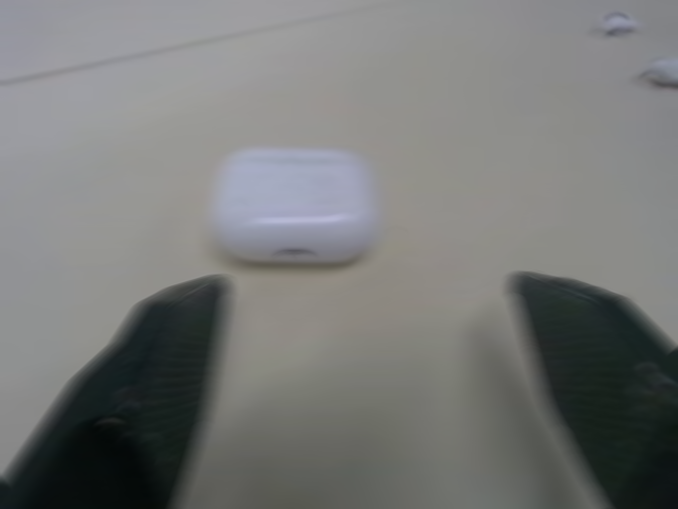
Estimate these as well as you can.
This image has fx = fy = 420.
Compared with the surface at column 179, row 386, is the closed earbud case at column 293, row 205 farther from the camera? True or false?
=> True
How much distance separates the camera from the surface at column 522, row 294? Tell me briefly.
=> Around 3.8 inches.
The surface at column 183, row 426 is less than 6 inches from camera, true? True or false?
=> True
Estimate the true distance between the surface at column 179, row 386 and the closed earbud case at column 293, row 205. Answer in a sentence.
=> I'd say 2.7 inches.
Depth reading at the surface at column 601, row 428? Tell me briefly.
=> About 2.7 inches.
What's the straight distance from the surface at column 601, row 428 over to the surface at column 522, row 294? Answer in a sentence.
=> That's roughly 1.3 inches.
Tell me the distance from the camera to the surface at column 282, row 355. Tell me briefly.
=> 4.5 inches, roughly.
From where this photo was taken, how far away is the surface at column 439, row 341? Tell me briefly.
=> Roughly 4.7 inches.
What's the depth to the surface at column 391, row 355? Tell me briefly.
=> Maybe 4.6 inches.
